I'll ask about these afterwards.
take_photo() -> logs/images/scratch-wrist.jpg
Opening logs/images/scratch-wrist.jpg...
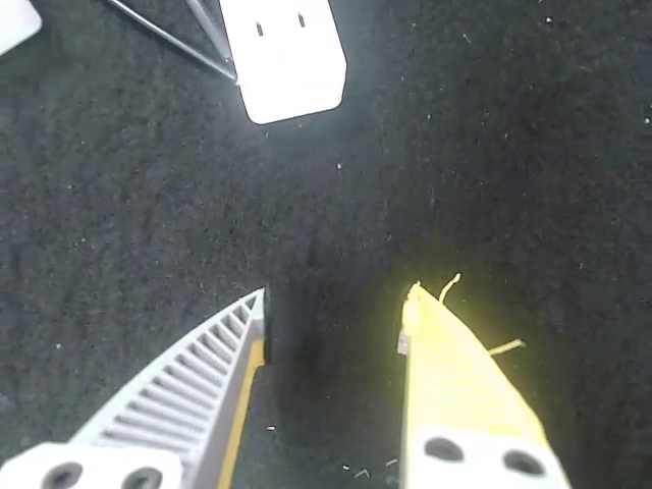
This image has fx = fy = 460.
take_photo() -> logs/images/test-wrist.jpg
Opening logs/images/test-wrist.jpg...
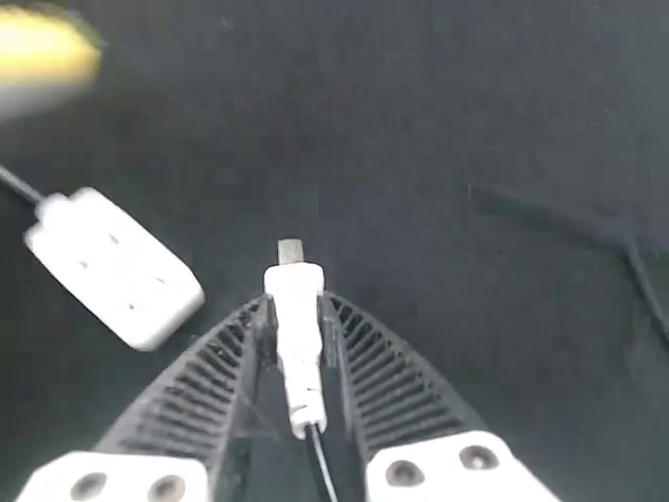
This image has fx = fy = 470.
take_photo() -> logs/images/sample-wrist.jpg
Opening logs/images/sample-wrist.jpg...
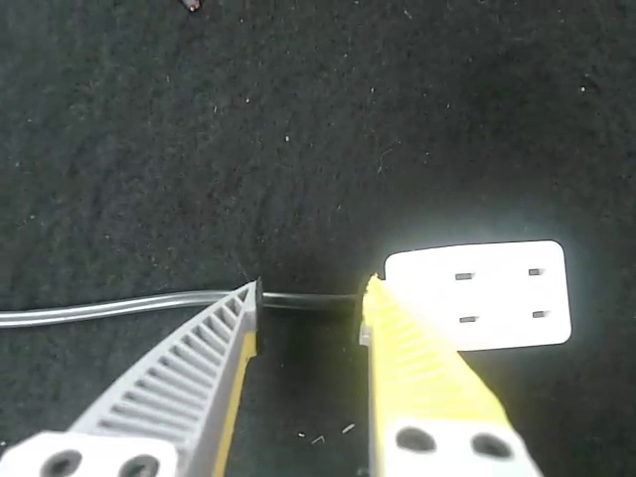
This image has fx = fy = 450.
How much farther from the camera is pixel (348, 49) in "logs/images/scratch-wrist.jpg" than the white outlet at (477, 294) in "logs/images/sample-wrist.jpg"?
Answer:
2.8 centimetres
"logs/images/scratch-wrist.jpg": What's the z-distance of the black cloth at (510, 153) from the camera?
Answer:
15.3 centimetres
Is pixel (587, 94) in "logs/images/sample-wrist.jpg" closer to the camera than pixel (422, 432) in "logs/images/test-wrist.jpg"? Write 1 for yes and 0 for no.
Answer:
0
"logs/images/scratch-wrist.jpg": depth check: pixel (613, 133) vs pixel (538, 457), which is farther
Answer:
pixel (613, 133)
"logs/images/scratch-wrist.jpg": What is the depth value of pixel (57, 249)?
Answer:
14.3 centimetres
